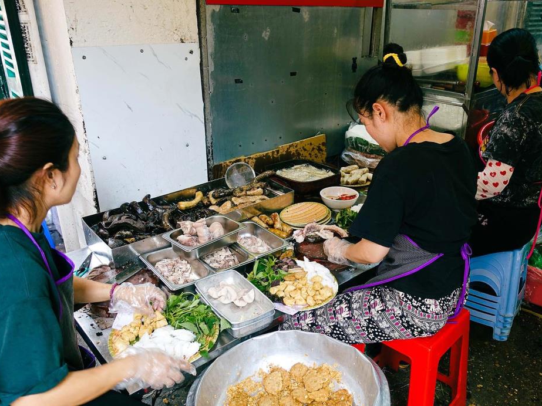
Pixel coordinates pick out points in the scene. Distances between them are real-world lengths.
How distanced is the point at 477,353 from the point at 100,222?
9.85 ft

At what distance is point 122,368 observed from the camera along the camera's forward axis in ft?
5.08

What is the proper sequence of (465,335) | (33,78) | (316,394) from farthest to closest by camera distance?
(33,78), (465,335), (316,394)

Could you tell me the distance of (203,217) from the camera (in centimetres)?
314

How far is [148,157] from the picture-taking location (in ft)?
11.3

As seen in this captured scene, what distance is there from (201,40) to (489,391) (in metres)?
3.38

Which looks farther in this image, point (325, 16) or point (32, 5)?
point (325, 16)

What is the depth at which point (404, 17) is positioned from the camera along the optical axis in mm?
4518

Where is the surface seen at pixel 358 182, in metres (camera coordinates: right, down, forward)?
(0.80, -0.19, 3.94)

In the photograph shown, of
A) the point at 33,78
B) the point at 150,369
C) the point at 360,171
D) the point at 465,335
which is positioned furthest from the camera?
the point at 360,171

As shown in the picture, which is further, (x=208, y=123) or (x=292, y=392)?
(x=208, y=123)

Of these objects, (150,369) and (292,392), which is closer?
(150,369)

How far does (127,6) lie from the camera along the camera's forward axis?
9.76 feet

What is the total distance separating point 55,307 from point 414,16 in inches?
171

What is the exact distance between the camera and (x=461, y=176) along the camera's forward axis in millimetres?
2122

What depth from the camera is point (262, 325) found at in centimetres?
222

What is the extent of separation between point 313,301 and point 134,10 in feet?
7.55

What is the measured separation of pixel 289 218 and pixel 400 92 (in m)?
1.40

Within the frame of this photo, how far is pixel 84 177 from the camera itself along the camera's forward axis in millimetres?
3263

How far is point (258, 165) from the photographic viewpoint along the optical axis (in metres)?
4.14

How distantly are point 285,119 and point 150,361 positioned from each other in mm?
3054

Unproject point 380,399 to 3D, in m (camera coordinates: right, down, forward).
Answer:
(0.47, 0.84, 1.85)

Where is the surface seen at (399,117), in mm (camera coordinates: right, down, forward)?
(643, -432, 2166)
